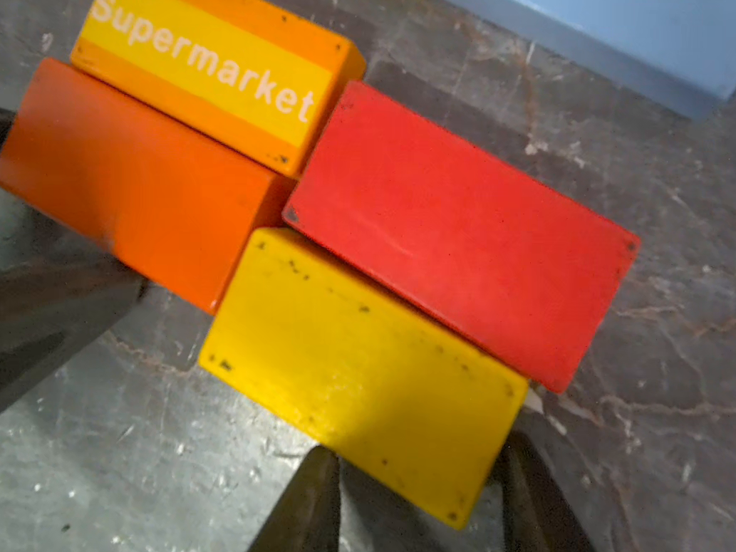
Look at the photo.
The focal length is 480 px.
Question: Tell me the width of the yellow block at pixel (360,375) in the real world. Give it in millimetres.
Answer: 30 mm

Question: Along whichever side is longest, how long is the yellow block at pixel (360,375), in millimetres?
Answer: 59 mm

